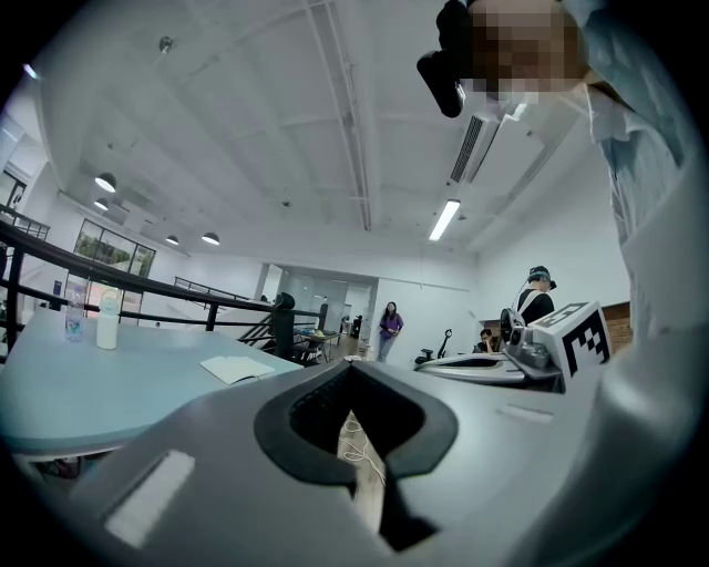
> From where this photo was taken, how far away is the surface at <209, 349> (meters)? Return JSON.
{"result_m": 0.715}
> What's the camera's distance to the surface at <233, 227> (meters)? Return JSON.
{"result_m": 4.964}
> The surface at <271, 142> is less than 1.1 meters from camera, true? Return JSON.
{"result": false}
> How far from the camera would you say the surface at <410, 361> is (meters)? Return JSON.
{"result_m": 3.535}
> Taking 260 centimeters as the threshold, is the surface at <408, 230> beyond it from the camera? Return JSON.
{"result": true}
